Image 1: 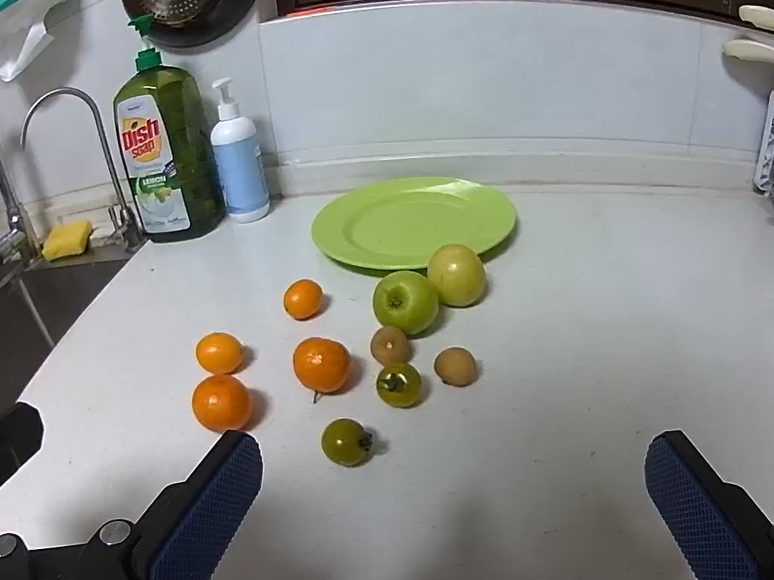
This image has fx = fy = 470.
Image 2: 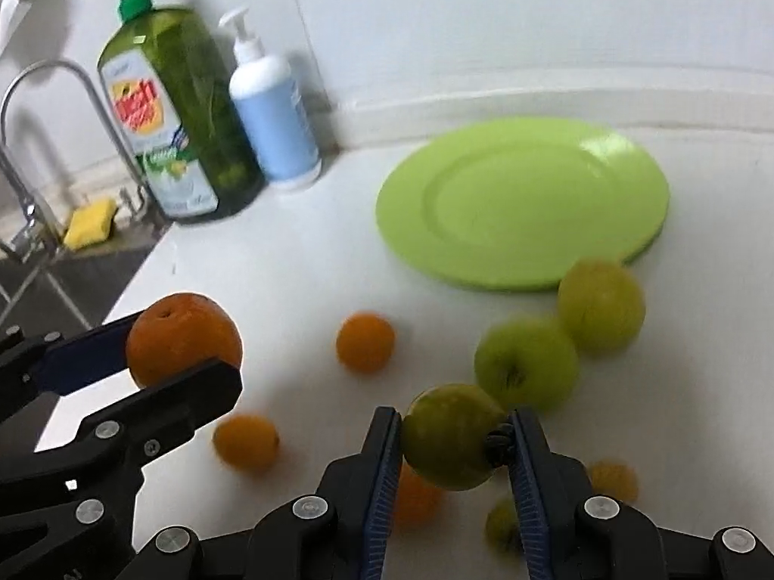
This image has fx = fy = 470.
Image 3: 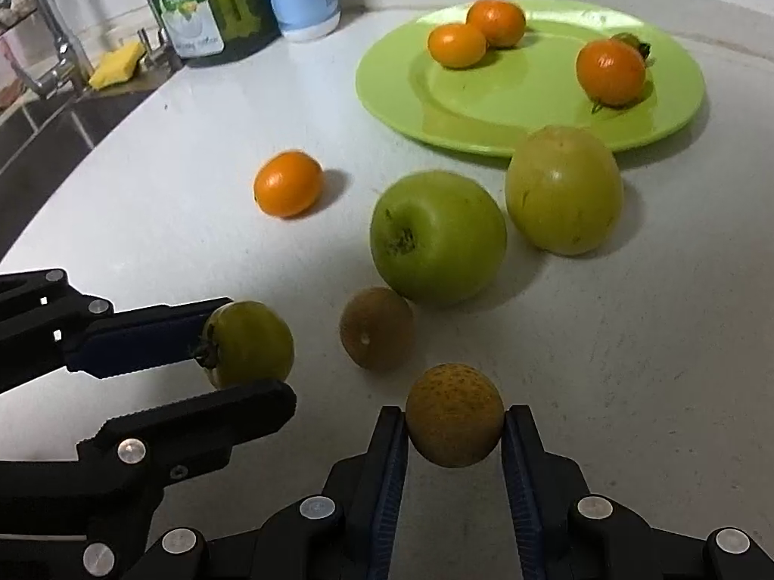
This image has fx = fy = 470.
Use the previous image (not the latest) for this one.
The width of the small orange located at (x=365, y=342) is 1.3 inches.
